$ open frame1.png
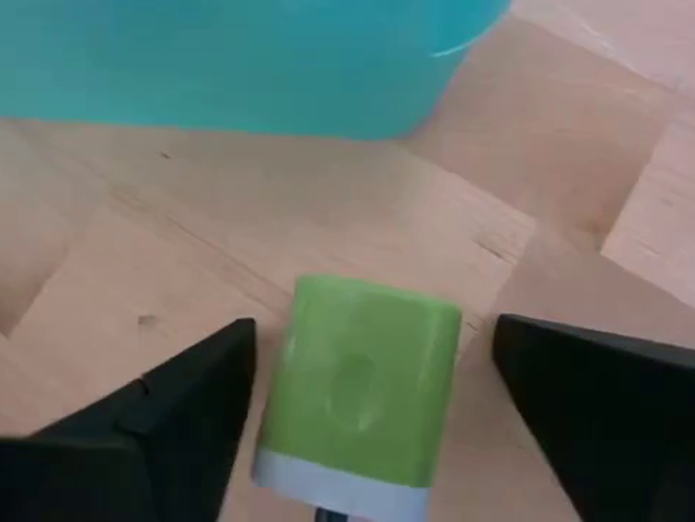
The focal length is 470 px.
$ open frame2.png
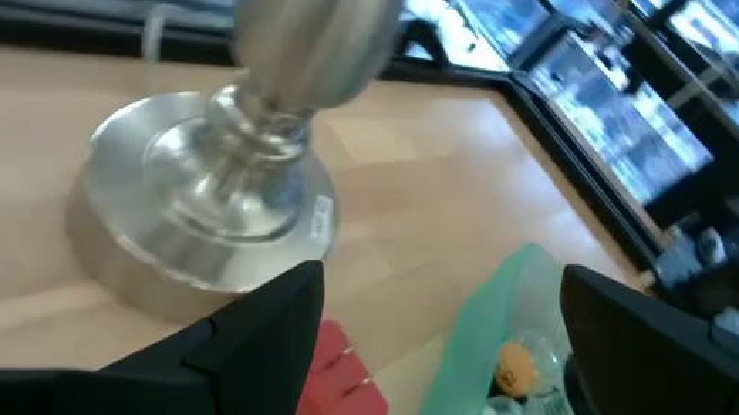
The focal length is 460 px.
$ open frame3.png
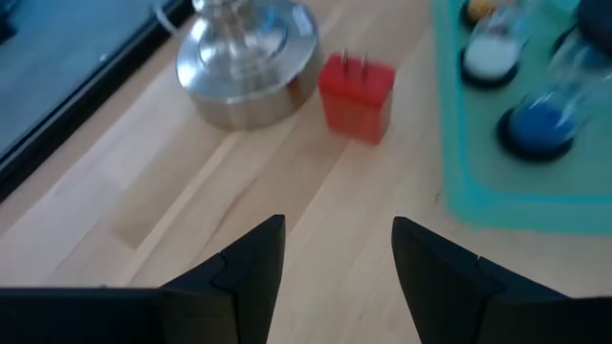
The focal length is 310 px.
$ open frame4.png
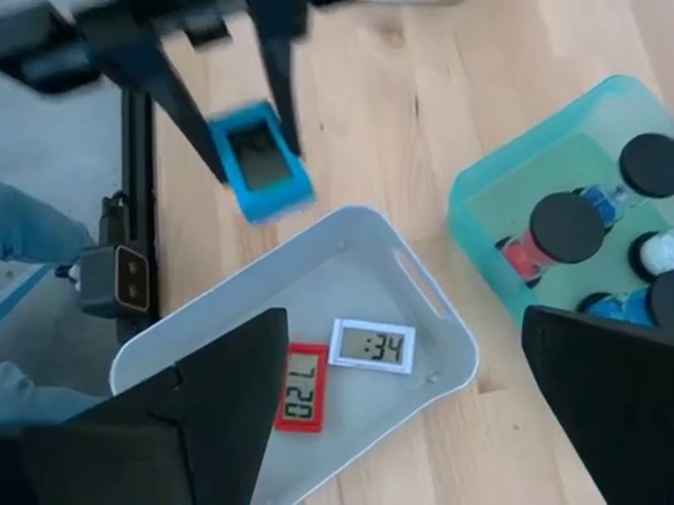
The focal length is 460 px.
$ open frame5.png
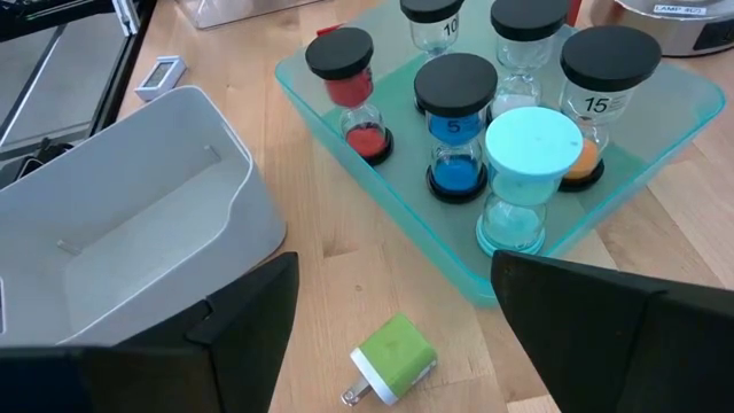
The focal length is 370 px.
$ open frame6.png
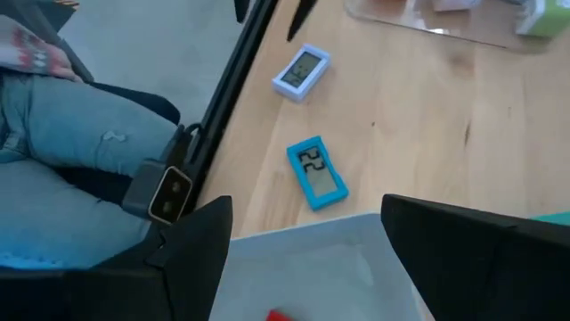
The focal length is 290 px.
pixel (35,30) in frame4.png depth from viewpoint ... 7.6 in
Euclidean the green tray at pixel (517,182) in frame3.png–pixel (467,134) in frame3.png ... 1.8 in
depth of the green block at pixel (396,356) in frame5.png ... 7.9 in
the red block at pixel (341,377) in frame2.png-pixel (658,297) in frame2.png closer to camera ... The red block at pixel (341,377) in frame2.png
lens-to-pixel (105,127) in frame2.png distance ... 8.6 in
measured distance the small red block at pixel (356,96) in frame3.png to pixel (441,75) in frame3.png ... 4.0 in
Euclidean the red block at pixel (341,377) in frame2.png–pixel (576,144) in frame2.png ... 21.9 in
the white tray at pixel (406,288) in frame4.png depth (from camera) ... 13.2 in
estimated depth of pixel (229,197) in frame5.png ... 13.0 in
